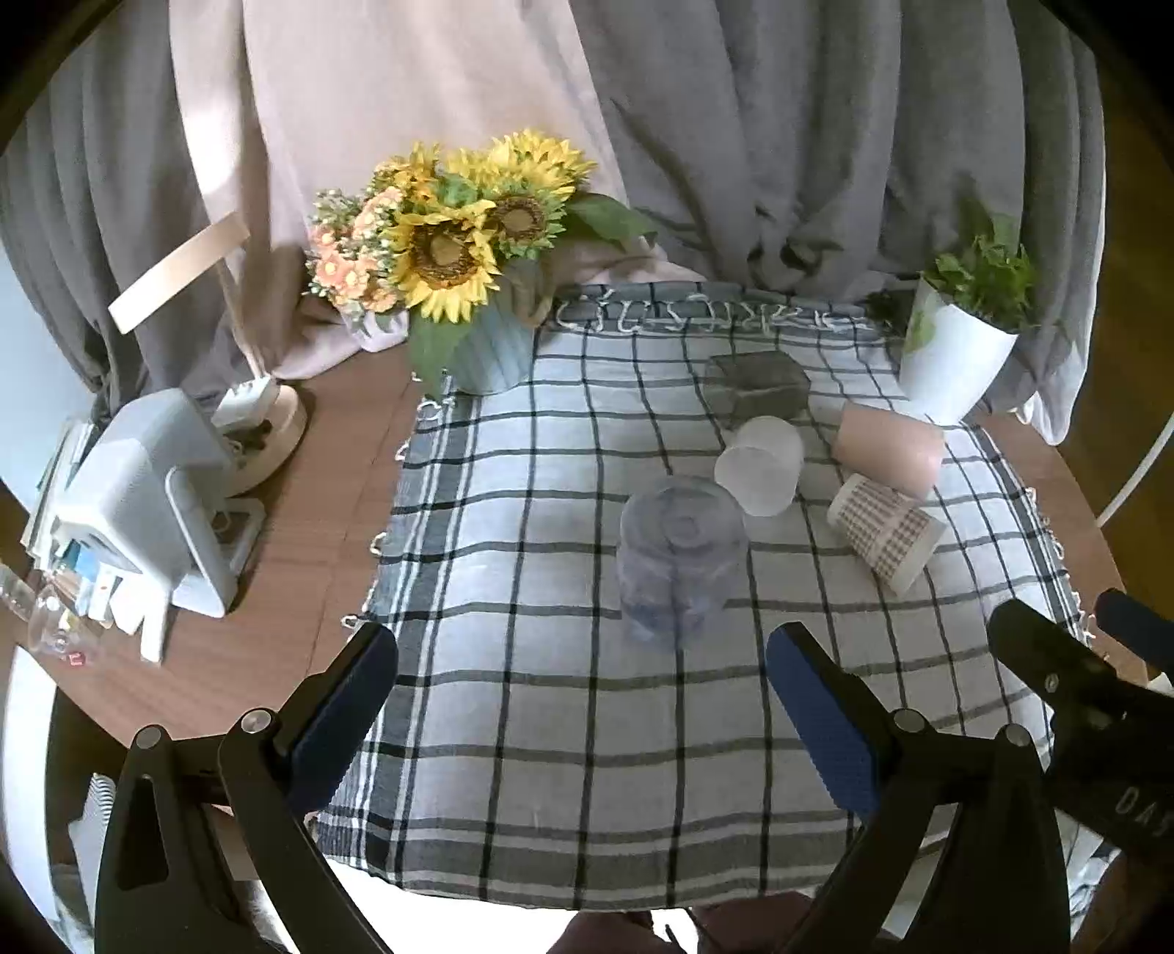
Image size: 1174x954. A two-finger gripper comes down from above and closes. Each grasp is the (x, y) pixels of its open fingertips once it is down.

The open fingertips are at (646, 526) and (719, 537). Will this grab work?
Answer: No

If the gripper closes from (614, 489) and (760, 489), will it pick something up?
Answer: No

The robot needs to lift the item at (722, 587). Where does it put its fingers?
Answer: [[602, 535], [759, 566]]

